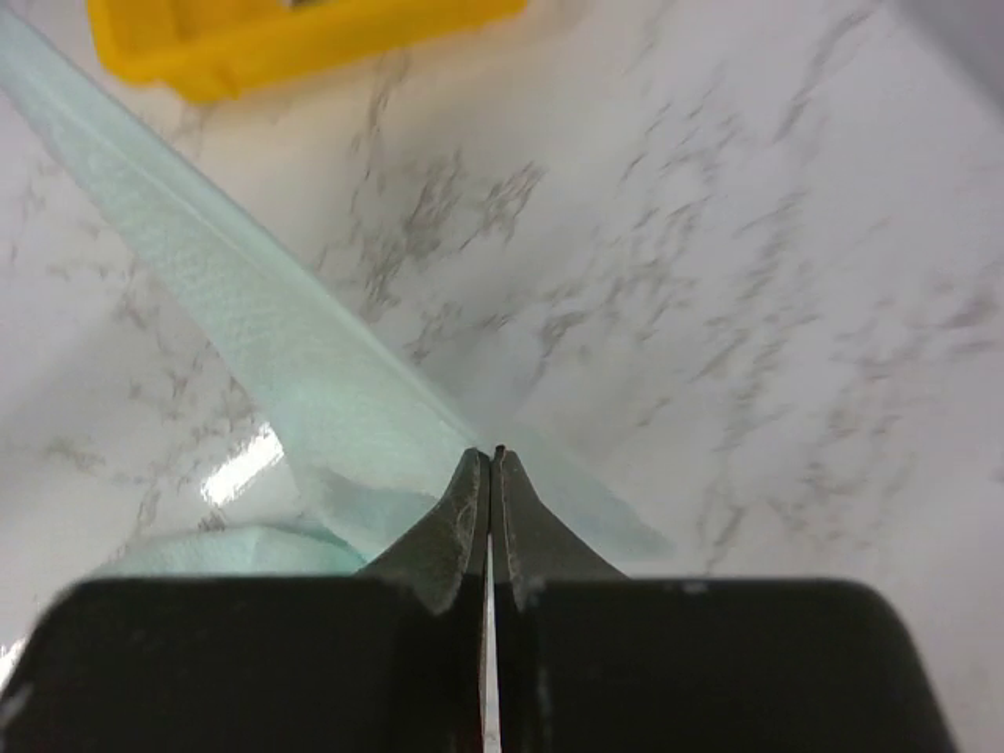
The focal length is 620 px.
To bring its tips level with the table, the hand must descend 8.1 in.
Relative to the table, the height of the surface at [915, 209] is 0.0 in.
